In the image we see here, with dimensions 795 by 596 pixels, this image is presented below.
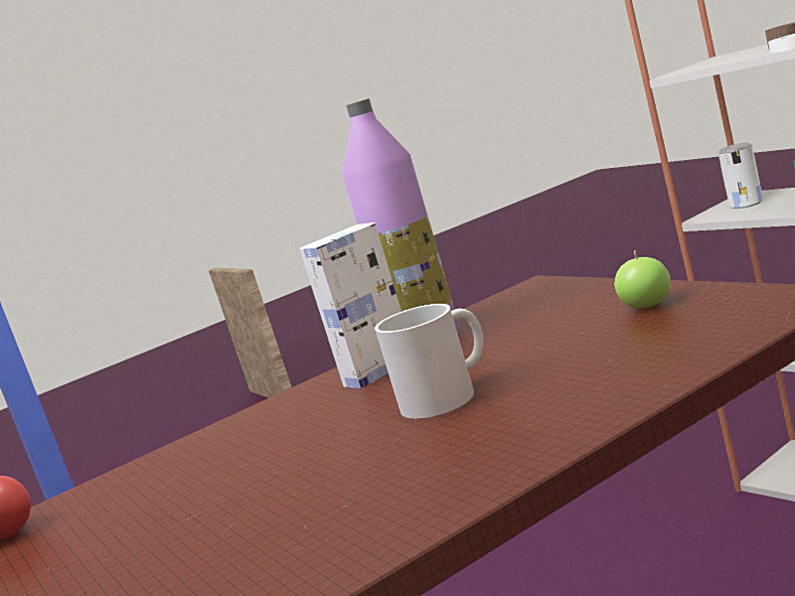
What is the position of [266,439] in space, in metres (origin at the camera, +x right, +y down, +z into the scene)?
(-0.140, 0.152, 1.005)

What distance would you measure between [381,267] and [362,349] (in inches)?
3.90

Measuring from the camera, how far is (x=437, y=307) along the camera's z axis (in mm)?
968

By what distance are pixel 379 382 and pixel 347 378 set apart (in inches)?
1.54

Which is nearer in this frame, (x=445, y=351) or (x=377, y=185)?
(x=445, y=351)

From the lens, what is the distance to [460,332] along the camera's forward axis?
1.189 meters

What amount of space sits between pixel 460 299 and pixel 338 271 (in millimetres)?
3385

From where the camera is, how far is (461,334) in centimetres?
117.9

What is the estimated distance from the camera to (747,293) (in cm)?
101.2

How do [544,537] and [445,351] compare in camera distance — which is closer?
[445,351]

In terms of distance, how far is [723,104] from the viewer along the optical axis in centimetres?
199.2

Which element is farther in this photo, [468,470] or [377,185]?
[377,185]

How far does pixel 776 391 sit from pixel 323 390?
1.743 m

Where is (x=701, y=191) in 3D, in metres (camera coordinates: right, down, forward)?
(1.696, -0.597, 5.232)

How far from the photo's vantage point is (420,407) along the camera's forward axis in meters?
0.928

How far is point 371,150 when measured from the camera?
3.672 feet

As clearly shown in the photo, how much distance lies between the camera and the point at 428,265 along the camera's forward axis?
45.31 inches

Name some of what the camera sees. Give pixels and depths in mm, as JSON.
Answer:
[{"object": "mug", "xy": [428, 359], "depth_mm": 914}]
